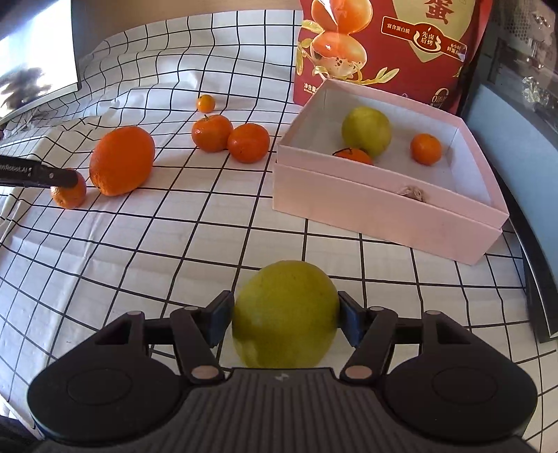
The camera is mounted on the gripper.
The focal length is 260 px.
Is the spot at pixel (352,21) more in the foreground than the desk located at (157,244)?
No
Please tell me the depth of the yellow-green citrus located at (286,314) as seen from the camera. Tell me briefly.
About 10 centimeters from the camera.
Range to the spot at pixel (430,267)? Answer in a sentence.
The depth is 20 centimeters.
please estimate depth for the pink box located at (384,212)
Tell me briefly.
Around 19 centimeters.
